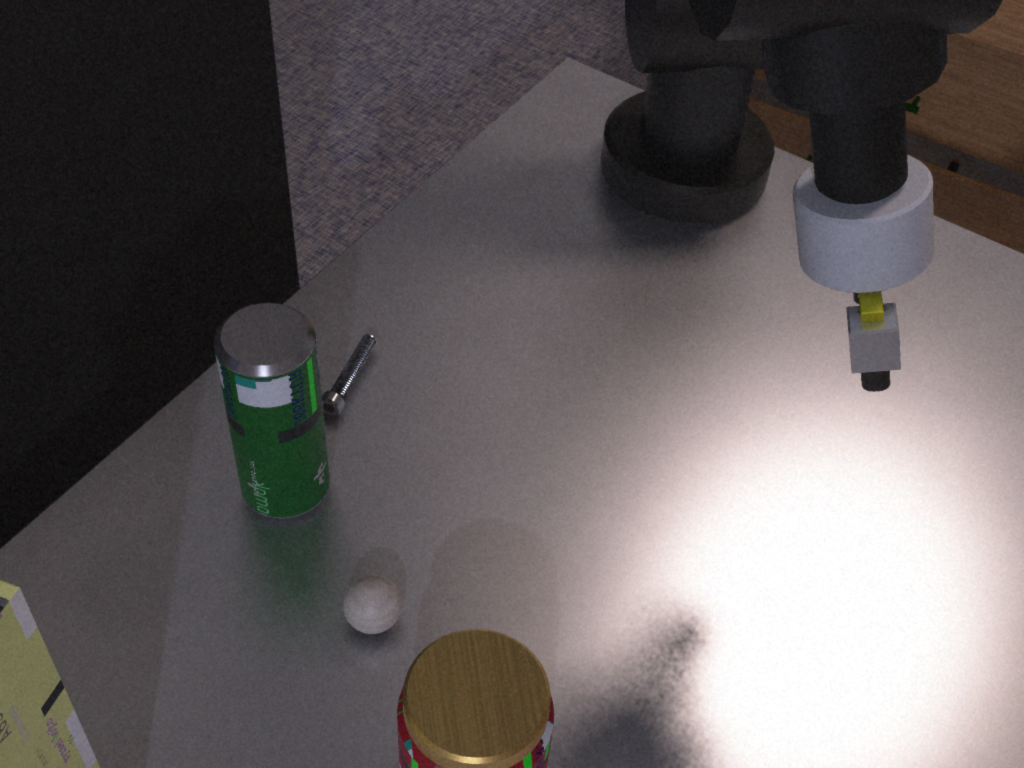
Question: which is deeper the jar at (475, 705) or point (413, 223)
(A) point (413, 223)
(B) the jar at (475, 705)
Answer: A

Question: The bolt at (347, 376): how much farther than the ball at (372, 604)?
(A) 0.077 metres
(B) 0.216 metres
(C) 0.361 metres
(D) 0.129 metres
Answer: D

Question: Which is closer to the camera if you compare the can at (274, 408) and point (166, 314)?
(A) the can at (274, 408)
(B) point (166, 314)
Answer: A

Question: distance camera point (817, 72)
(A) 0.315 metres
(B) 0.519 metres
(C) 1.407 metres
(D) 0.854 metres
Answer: B

